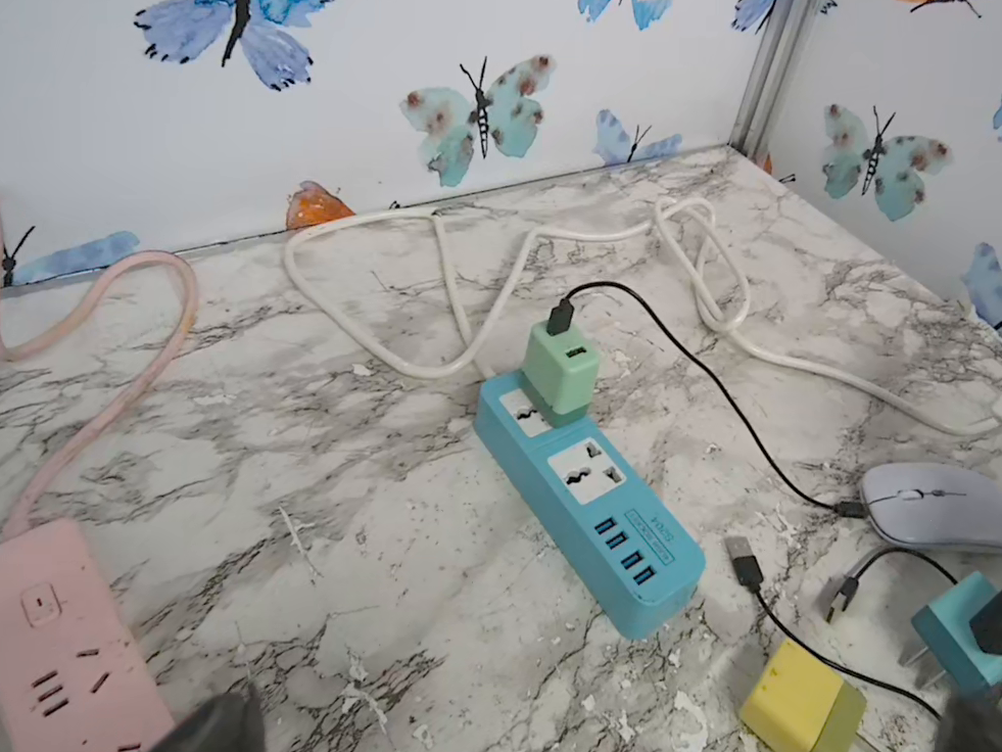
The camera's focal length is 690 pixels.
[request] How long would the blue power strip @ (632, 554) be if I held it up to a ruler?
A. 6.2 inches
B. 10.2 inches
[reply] A.
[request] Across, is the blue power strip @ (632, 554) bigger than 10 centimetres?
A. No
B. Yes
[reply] A.
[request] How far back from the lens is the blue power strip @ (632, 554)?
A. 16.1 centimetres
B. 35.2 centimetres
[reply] B.
